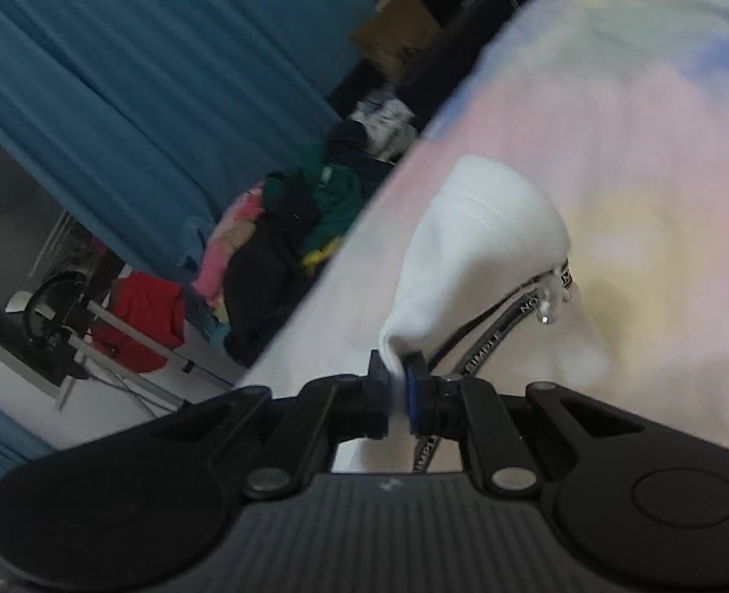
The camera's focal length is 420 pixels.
<question>The spot at pixel (489,12) is how far from the camera?
a) 1.51 m b) 0.98 m</question>
<answer>b) 0.98 m</answer>
<question>How long would a straight line from the spot at pixel (643,216) to the spot at pixel (298,81) be?
a) 0.76 m b) 1.55 m c) 0.38 m d) 3.14 m</question>
<answer>b) 1.55 m</answer>
<question>camera to the spot at pixel (259,190) distance pls
a) 1.53 m b) 0.81 m</question>
<answer>a) 1.53 m</answer>
<question>I need to know: is the spot at pixel (180,93) nearer the camera than the spot at pixel (643,216) is?
a) Yes b) No</question>
<answer>b) No</answer>
